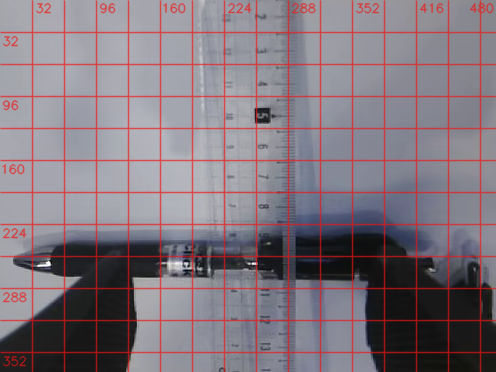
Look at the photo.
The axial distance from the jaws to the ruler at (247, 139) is 47 millimeters.
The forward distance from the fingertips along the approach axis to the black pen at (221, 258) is 42 millimeters.
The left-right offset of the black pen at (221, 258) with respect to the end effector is 8 millimeters left.
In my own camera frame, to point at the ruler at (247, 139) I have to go up.
